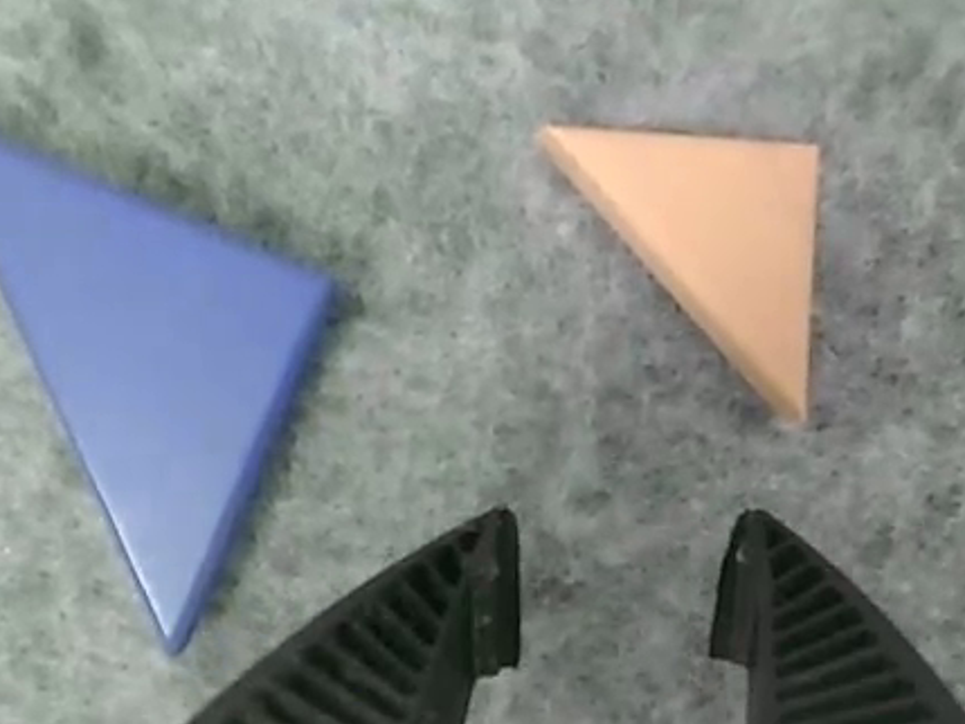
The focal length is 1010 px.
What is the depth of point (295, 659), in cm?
9.7
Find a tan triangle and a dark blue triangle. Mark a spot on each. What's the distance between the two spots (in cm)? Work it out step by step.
Tan triangle: at (714, 248), depth ≈ 12.2 cm
Dark blue triangle: at (149, 347), depth ≈ 11.4 cm
Difference in the image plane ≈ 6.6 cm
Depth difference = 12.2 - 11.4 = 0.8 cm
Distance = √(difference in the image plane² + depth difference²) = √(6.6² + 0.8²) = 6.6 cm
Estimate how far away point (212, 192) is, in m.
0.124
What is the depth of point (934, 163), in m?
0.135
